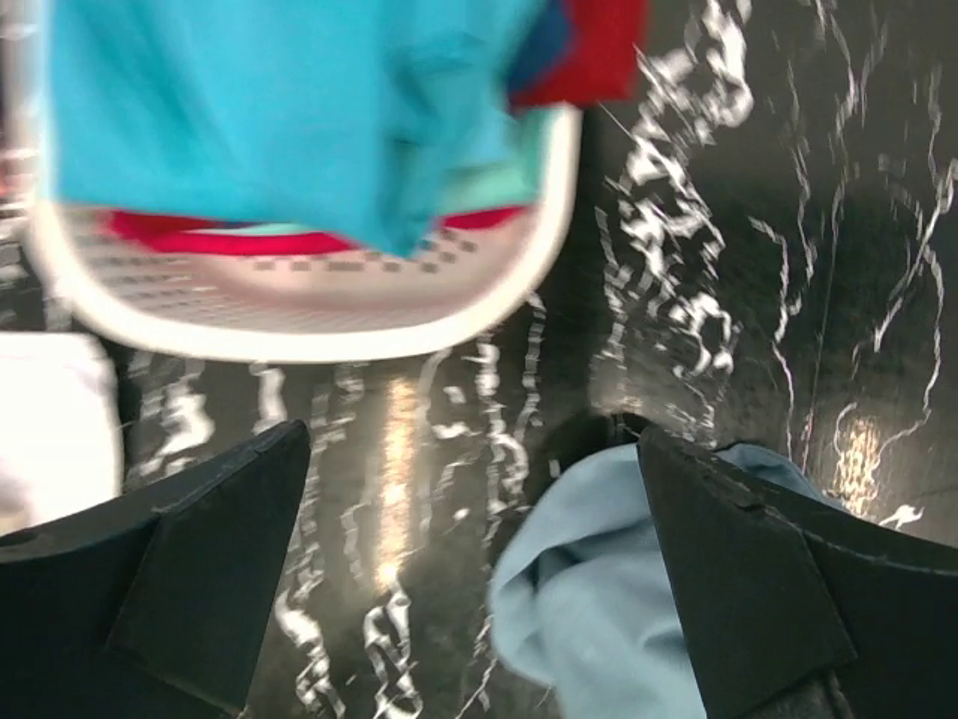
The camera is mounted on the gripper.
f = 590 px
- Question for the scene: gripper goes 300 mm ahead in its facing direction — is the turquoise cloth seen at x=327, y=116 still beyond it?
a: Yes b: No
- b
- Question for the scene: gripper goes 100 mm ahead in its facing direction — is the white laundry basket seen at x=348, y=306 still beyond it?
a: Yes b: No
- a
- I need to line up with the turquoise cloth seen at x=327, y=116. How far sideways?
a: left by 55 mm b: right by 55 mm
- a
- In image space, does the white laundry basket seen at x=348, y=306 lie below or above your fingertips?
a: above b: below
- a
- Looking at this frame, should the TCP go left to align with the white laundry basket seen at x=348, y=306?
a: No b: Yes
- b
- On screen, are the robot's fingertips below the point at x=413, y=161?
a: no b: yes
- b
